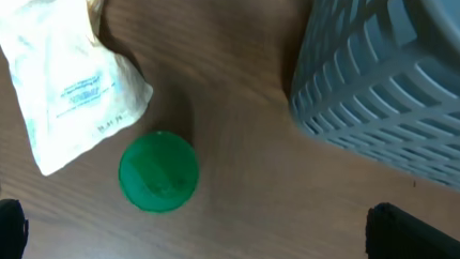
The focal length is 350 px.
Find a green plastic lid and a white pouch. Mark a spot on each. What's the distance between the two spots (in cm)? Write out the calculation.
Green plastic lid: pixel (157, 168), depth: about 28.0 cm
White pouch: pixel (83, 92), depth: about 33.4 cm
Difference in the image plane: about 9.9 cm
Depth difference = 33.4 - 28.0 = 5.4 cm
Straight-line distance = sqrt(difference in the image plane^2 + depth difference^2) = sqrt(9.9^2 + 5.4^2) = 11.3 cm
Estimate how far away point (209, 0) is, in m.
0.42
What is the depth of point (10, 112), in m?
0.36
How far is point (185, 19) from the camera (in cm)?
41.1
